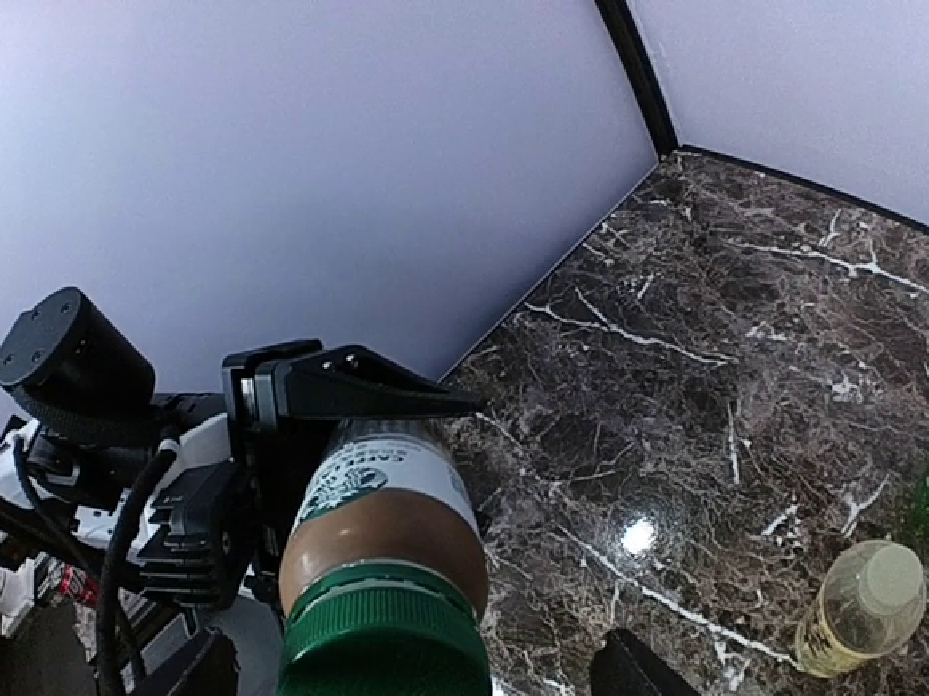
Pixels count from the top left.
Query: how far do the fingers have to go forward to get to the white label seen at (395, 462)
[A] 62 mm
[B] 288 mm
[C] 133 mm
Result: A
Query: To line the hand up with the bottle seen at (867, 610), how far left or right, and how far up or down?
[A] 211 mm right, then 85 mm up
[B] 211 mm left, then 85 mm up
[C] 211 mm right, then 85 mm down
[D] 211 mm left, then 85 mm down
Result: C
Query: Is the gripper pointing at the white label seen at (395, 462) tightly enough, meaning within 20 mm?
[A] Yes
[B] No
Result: A
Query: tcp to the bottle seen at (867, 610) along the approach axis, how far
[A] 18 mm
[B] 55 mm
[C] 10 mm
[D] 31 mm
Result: B
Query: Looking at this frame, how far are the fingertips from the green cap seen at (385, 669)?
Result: 10 mm
